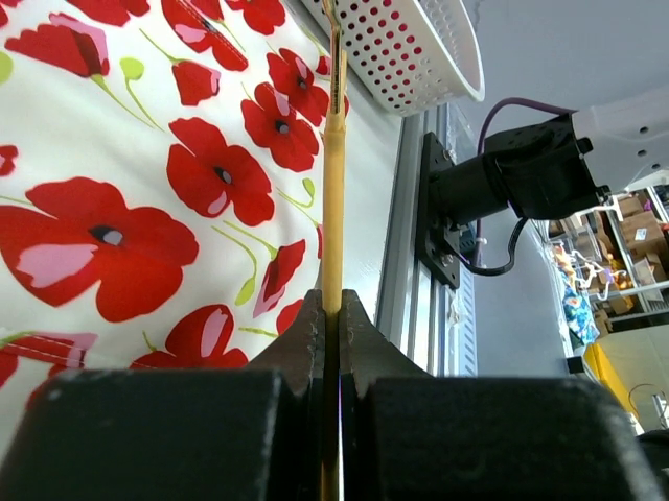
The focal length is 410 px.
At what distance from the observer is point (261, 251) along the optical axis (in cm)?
20.3

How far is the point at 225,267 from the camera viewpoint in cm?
18.2

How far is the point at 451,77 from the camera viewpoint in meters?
0.351

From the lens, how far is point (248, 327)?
0.190 m

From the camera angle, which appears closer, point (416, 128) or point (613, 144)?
point (613, 144)

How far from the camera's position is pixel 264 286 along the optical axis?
200 mm

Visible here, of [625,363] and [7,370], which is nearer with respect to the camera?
[7,370]

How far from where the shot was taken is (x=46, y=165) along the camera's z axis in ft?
0.465

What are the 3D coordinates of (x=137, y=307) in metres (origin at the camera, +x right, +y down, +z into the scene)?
(-0.073, 0.020, 0.148)

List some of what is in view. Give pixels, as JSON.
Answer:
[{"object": "yellow hanger", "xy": [333, 209]}]

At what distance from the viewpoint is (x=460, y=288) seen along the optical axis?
41.7cm

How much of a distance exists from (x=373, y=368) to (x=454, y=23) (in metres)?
0.536

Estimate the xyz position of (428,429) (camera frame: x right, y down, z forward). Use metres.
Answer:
(0.007, 0.014, 0.032)

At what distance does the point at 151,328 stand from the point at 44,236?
47 millimetres

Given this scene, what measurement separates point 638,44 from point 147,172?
686 millimetres

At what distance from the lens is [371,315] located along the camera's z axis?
0.281m

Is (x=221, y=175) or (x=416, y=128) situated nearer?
(x=221, y=175)

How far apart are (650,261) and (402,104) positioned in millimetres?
4098
